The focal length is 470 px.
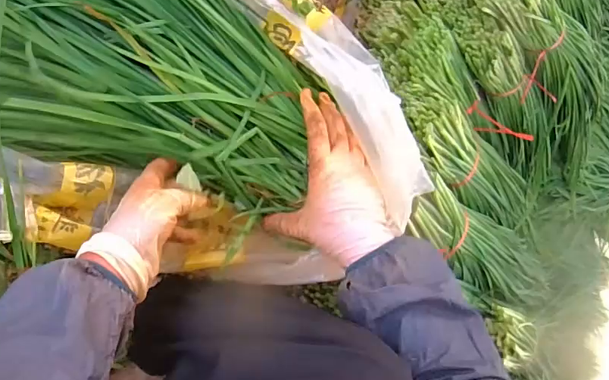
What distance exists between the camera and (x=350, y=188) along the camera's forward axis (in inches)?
16.13

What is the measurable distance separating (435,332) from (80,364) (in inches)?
10.05

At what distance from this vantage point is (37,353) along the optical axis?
0.215 m

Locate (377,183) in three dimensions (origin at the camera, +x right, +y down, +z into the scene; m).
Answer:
(0.069, -0.007, 0.435)

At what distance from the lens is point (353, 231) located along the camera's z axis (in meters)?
0.400

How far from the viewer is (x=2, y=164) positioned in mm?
318

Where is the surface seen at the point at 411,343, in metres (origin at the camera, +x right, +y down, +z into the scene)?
(0.087, 0.112, 0.340)

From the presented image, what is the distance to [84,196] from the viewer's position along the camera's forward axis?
1.220 feet

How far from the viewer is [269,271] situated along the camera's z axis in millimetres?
432

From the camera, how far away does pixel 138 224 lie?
0.319 m

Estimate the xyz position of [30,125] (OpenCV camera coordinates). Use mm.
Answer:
(-237, -65, 360)

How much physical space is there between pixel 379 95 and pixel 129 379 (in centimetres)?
41.6

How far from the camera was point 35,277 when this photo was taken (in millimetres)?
255

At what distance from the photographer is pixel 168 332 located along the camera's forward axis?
1.256ft

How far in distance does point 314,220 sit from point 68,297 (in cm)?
22.6
